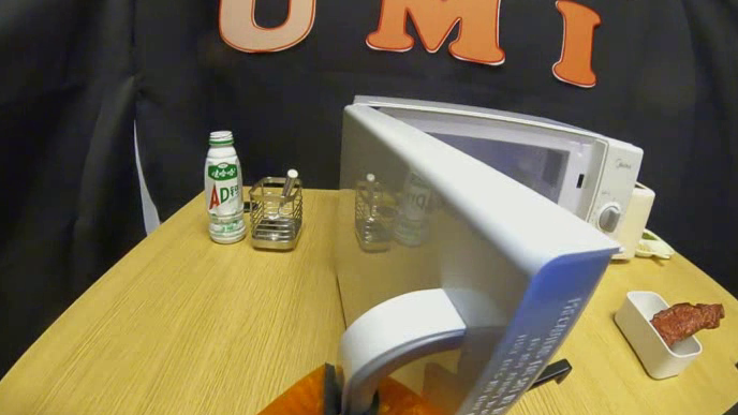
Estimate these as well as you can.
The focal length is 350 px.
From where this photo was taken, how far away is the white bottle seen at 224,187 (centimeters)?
48.3 cm
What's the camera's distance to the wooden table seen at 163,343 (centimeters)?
28.0 cm
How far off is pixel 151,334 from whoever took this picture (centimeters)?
29.2 cm
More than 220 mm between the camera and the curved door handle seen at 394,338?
No
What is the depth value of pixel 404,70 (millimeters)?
779 mm
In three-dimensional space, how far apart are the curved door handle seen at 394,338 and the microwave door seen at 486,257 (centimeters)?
4.0 cm
